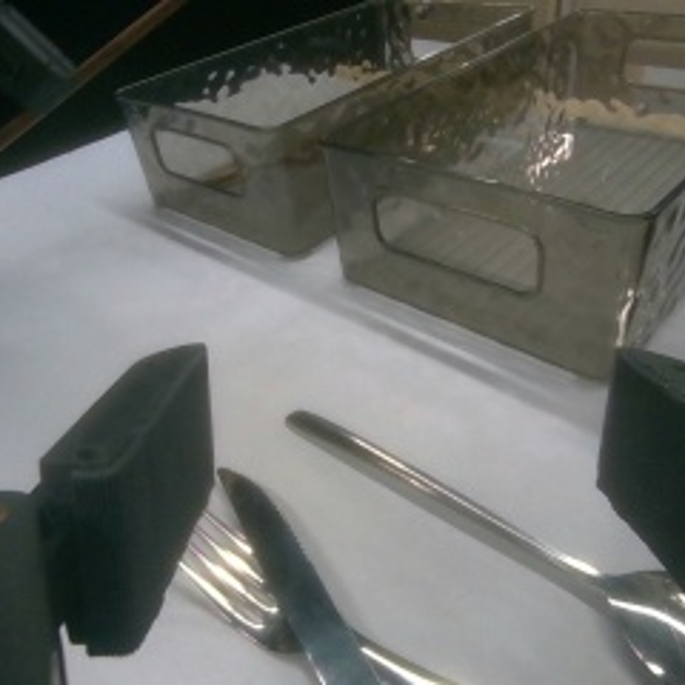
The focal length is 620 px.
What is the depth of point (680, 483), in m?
0.09
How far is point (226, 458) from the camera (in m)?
0.24
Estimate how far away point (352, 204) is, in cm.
29.2
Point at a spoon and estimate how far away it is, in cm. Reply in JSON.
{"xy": [672, 640], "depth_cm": 17.1}
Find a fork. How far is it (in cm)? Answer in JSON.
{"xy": [218, 563], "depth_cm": 20.6}
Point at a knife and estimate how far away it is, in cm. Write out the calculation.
Pixel: (295, 583)
Edge pixels: (272, 590), (312, 567)
Size in the image = √((312 − 272)² + (590 − 567)²) = 46 px
Actual size ≈ 1.4 cm
Distance = focal length × actual size / size in the image = 620 × 1.4 / 46 = 18.9 cm
